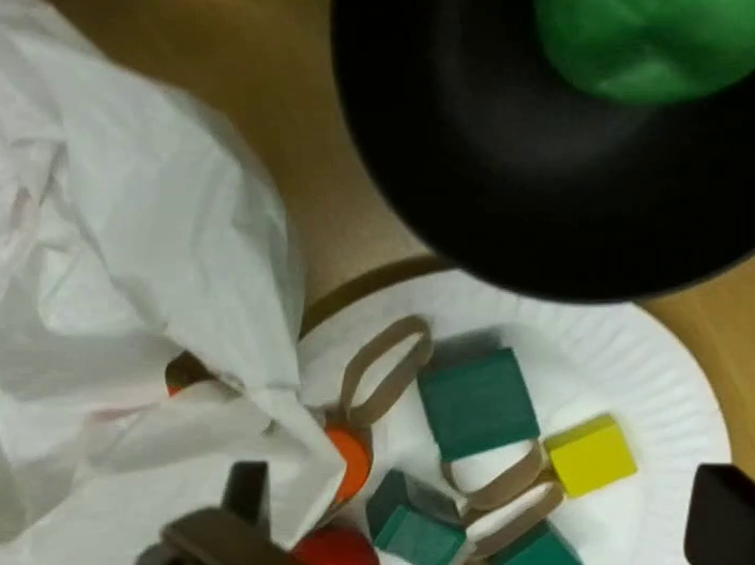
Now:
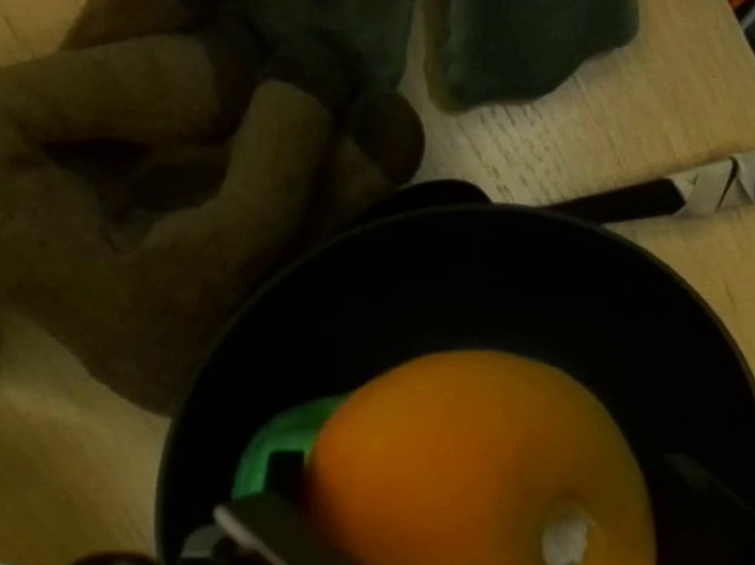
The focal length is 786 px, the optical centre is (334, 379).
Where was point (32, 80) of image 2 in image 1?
out of view
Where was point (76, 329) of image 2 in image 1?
out of view
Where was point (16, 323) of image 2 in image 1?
out of view
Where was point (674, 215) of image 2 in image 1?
out of view
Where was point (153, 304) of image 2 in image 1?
out of view
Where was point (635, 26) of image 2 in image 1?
out of view
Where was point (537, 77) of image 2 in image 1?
out of view
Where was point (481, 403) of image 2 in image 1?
out of view
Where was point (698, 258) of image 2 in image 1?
out of view
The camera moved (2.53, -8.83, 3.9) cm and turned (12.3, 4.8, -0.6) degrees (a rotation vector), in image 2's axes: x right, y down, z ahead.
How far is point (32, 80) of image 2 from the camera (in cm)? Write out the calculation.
Same point in image 1: out of view, so can't triangulate
Estimated depth ≈ 20.3 cm
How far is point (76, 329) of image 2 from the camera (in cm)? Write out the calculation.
Same point in image 1: out of view, so can't triangulate
Estimated depth ≈ 22.1 cm
